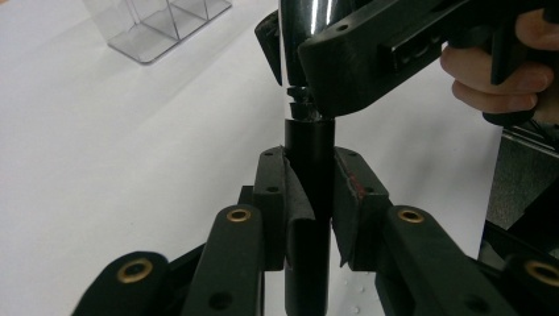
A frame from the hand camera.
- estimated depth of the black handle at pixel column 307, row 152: 0.082 m.
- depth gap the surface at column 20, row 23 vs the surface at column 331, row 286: 0.126 m.
